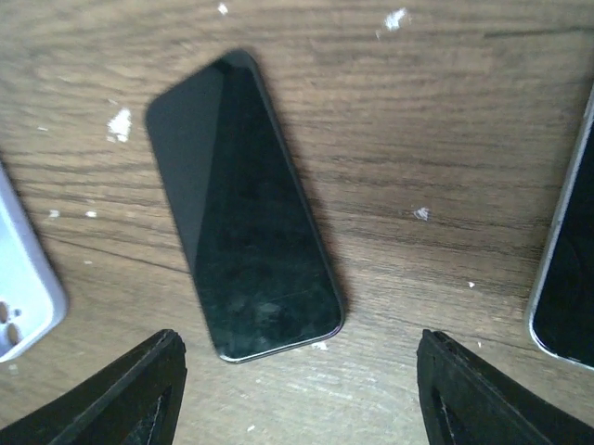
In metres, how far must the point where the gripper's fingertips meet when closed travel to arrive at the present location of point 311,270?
0.07

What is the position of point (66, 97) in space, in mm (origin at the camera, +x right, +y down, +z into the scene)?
(-146, -80, 228)

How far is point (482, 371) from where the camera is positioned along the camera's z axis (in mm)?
70

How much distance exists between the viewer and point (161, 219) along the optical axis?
204 mm

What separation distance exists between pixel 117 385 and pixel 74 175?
0.665 ft

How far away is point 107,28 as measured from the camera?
216mm

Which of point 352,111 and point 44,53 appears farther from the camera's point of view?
point 44,53

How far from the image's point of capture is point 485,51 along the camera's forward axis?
14.5cm

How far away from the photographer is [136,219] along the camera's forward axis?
0.689 ft

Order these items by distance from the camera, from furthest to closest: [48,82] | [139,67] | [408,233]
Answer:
1. [48,82]
2. [139,67]
3. [408,233]

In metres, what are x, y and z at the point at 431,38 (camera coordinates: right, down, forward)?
(0.058, -0.078, 0.152)

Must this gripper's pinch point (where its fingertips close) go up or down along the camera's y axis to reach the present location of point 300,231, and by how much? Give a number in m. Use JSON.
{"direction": "up", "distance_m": 0.030}

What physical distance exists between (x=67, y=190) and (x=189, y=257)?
10.8 centimetres

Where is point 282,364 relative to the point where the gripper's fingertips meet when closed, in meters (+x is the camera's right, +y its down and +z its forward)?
(-0.008, 0.036, 0.084)

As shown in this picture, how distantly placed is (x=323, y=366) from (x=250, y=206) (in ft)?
0.28

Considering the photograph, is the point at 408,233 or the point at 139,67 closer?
the point at 408,233

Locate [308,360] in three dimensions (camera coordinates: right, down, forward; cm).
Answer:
(0.6, 6.7, 17.4)

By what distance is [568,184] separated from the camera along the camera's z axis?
0.13 meters

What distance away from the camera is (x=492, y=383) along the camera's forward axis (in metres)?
0.07

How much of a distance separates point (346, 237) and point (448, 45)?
9.2cm

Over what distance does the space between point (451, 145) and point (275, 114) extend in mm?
81

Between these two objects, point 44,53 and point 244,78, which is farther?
point 44,53

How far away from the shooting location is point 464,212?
149 millimetres

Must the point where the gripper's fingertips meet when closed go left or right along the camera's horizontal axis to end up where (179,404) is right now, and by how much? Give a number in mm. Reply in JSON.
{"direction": "left", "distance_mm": 33}

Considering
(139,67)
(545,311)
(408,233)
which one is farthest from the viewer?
(139,67)

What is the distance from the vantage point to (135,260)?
0.692 feet
